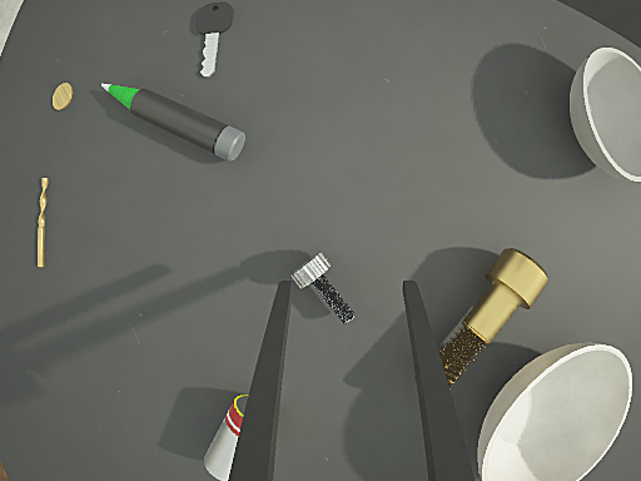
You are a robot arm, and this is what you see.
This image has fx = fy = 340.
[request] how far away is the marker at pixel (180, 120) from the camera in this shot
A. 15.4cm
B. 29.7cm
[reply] A.
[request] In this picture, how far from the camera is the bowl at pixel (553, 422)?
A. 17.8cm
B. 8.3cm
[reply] A.
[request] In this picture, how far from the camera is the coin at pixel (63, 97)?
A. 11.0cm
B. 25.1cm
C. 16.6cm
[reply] C.
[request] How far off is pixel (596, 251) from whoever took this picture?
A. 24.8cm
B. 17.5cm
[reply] B.
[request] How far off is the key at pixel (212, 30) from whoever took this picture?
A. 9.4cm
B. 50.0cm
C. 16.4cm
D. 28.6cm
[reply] C.
